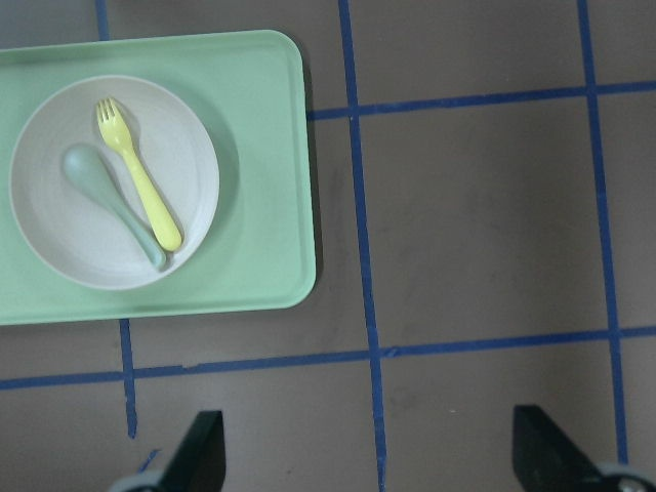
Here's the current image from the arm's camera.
Query: Where, left or right, would the plate at 72,233 be in a top-bottom flipped copy of the picture? Format: JSON
Result: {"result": "left"}
Query: Swinging the camera right or left would put the fork at 115,130 farther from the centre of view. Which is it? Format: JSON
Result: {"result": "right"}
Query: Cropping away the half of the image without the fork at 115,130, which half would be kept, left or right? Format: JSON
Result: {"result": "left"}
